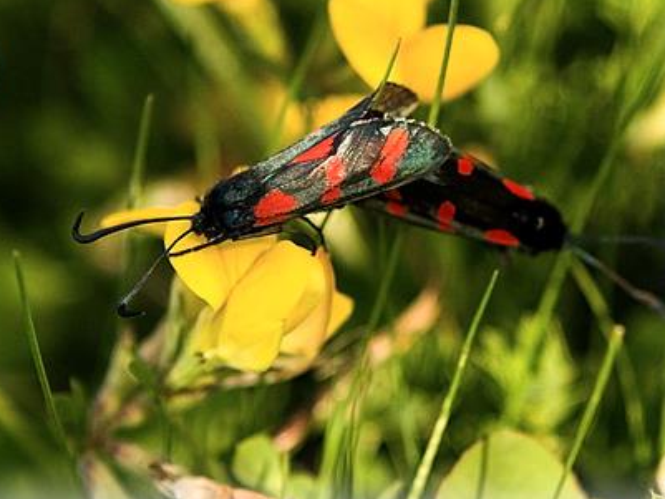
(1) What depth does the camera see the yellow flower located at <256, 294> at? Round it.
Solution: Roughly 0.11 m.
